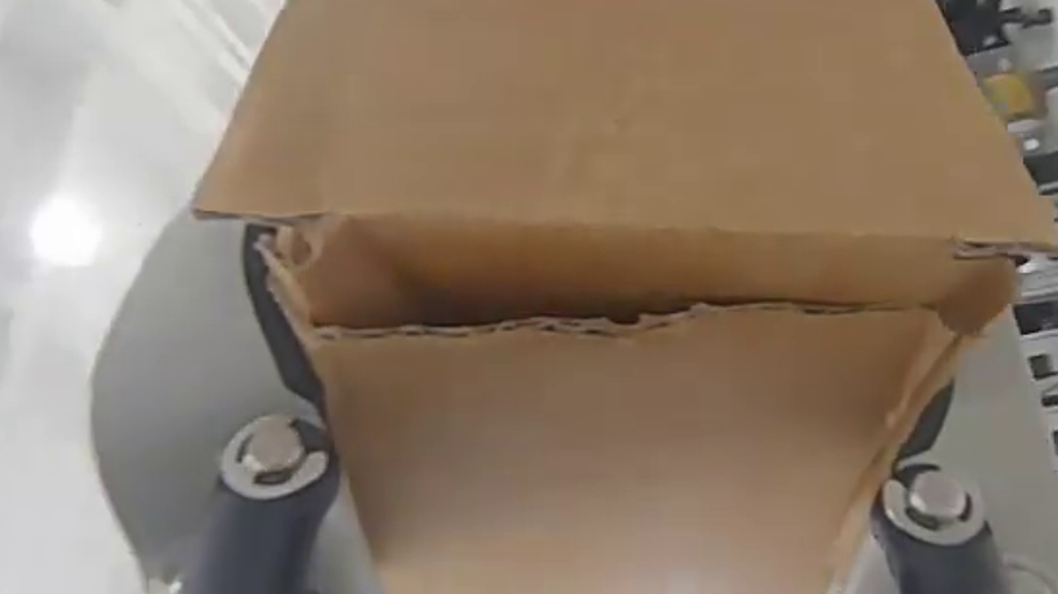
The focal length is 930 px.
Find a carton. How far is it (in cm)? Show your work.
Position in the image: (617, 148)
Edge pixels: (251, 229), (1026, 255)
Size in the image = √((1026 - 251)² + (255 - 229)²) = 775 px
True size ≈ 7.7 cm
Distance from the camera = focal length × true size / size in the image = 930 × 7.7 / 775 = 9.2 cm
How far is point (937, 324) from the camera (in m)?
0.097
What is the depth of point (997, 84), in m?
3.097
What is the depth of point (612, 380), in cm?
9.9
